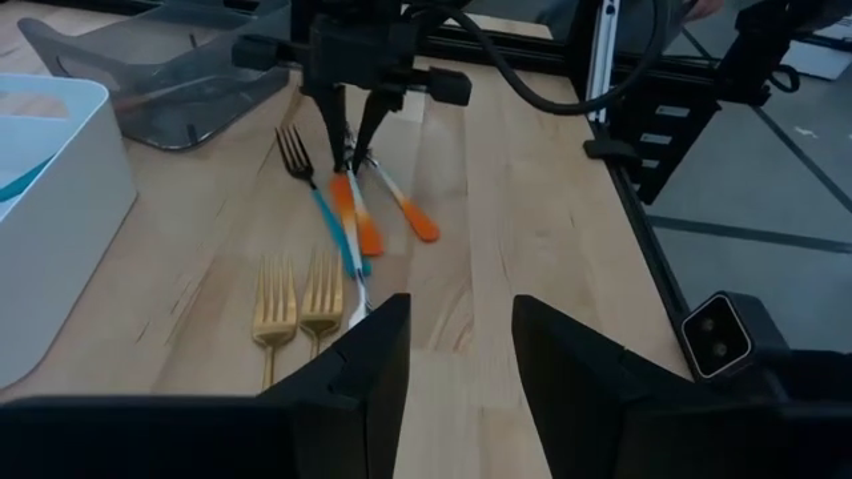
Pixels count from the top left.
Say someone nudges the gold fork at pixel (276, 318) straight toward the middle of the picture. Would it slide right or left?
Answer:
right
If the gripper swept sideways toward the blue-handled fork at pixel (290, 147), which of its sides, right or left, would the gripper reach last, as seen from the camera?
Answer:
left
